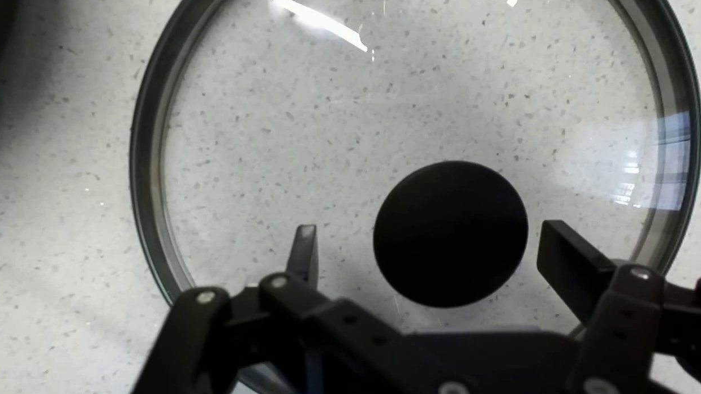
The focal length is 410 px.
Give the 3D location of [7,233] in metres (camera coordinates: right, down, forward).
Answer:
(-0.176, 0.019, 0.212)

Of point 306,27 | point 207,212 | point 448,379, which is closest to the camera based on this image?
point 448,379

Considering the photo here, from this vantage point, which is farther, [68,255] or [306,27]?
[68,255]

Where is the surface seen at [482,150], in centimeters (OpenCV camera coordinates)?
(6.8, -2.4, 21.2)

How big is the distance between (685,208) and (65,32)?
0.320m

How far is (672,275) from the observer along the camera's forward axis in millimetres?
238

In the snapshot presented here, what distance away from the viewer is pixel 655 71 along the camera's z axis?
20.4cm

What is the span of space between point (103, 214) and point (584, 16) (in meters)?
0.257

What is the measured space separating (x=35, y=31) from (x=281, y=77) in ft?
0.366

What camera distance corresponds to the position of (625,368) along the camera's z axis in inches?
2.89

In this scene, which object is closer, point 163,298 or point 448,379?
point 448,379

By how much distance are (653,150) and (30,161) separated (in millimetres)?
316

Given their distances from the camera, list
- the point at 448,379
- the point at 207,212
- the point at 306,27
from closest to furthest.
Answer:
1. the point at 448,379
2. the point at 306,27
3. the point at 207,212

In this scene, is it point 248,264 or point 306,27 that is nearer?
point 306,27

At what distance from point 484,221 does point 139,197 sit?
156 millimetres

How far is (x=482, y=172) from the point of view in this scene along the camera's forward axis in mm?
146

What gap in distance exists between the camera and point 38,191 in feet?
0.680

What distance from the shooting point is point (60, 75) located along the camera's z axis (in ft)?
0.632

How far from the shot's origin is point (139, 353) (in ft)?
0.770

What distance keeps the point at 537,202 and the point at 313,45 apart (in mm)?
142

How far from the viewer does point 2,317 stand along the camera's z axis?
0.738 feet

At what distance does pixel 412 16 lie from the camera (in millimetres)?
193

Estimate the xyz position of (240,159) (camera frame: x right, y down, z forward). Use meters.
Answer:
(-0.055, -0.019, 0.207)
